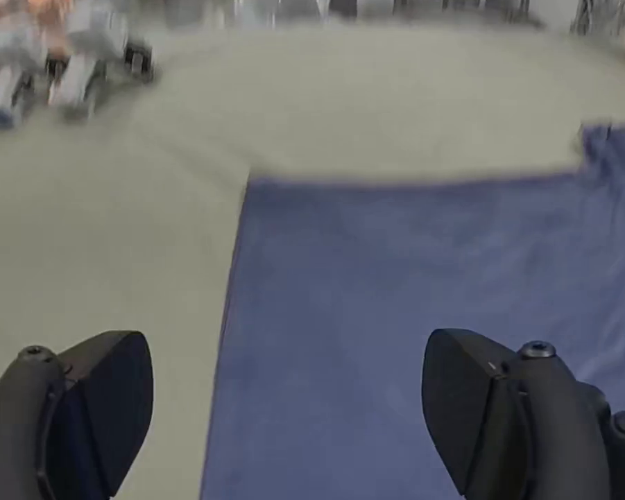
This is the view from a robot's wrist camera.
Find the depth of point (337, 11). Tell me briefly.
Point (337, 11) sits 289.0 cm from the camera.
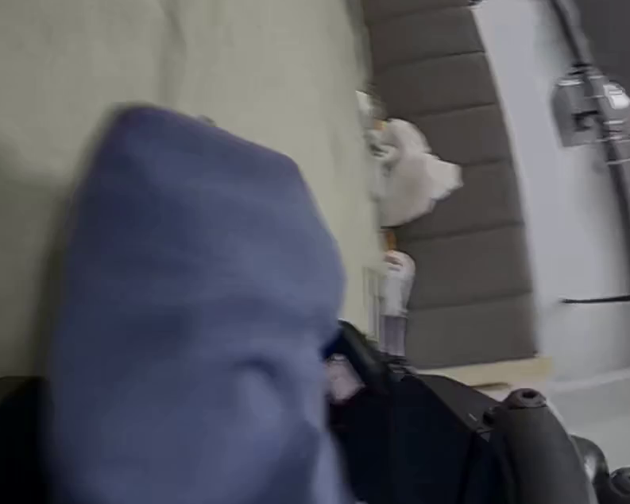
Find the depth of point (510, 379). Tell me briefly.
Point (510, 379) sits 101.0 cm from the camera.
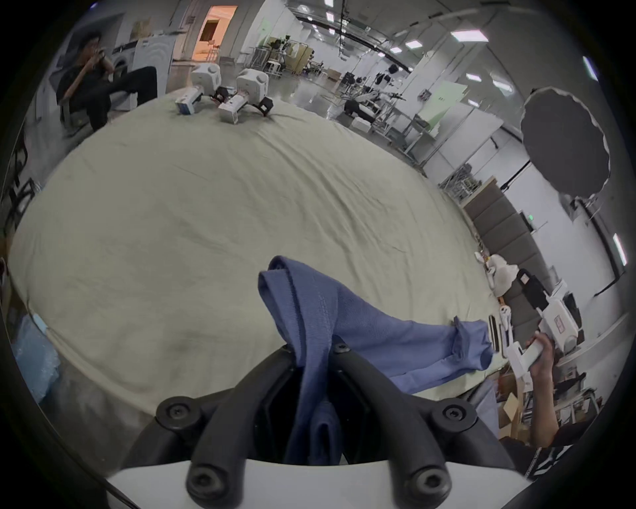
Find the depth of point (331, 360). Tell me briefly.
Point (331, 360) sits 8.1 cm from the camera.
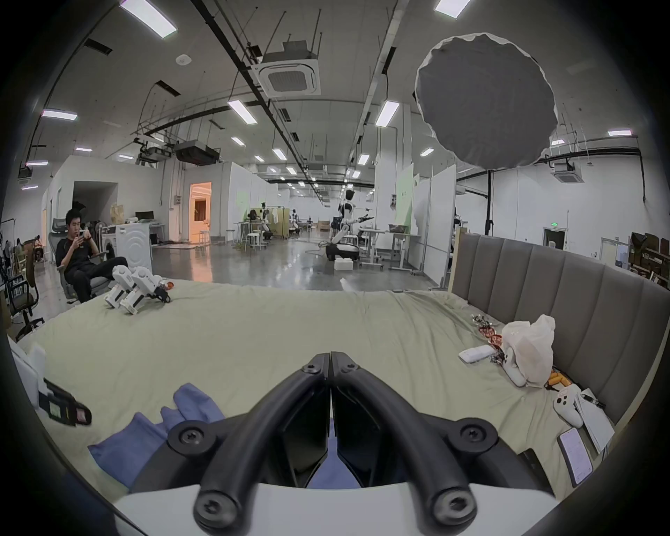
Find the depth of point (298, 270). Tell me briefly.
Point (298, 270) sits 334.9 cm from the camera.
